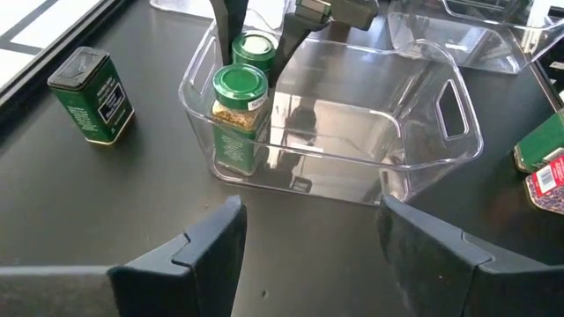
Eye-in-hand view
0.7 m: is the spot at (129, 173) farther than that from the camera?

No

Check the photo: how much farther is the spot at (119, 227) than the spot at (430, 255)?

~0.195 m

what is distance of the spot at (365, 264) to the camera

~0.273 m

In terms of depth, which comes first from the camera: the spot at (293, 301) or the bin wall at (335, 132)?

The spot at (293, 301)

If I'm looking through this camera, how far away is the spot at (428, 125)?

~0.313 m

